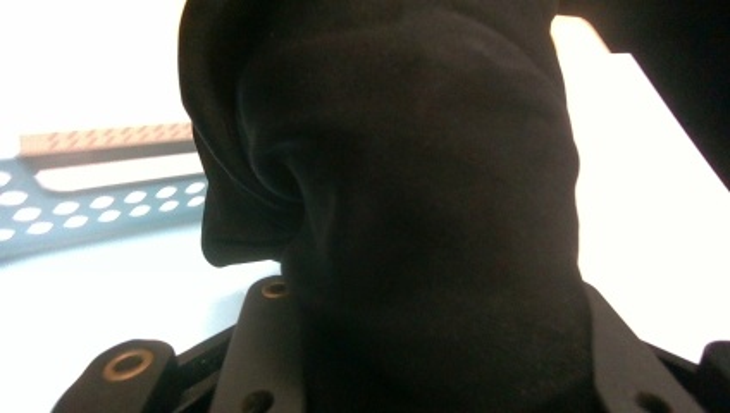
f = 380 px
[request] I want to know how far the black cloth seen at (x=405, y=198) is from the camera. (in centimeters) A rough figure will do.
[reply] 6 cm
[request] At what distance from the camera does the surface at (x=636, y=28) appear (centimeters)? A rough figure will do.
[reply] 94 cm
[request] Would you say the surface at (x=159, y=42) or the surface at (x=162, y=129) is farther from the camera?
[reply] the surface at (x=159, y=42)
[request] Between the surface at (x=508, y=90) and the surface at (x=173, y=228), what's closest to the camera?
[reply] the surface at (x=508, y=90)
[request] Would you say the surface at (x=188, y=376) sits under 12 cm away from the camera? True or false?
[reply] true
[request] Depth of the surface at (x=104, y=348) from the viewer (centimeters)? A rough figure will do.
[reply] 19 cm
